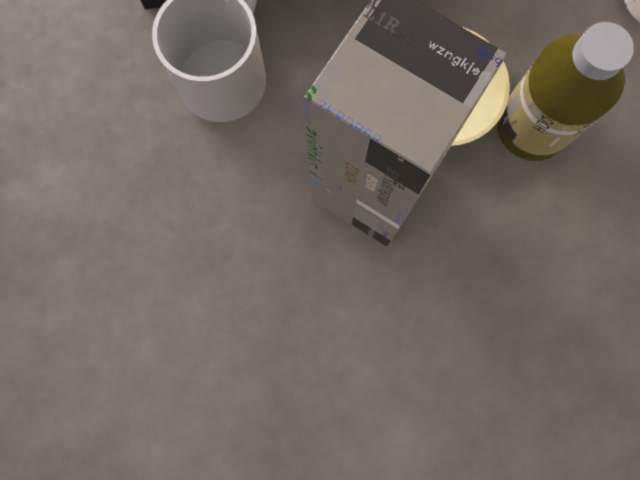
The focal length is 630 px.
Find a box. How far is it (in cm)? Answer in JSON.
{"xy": [391, 111], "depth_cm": 28.5}
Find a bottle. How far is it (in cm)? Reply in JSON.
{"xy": [566, 91], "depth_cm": 38.7}
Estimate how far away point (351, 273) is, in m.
0.471
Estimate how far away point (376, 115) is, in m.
0.284
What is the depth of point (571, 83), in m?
0.382
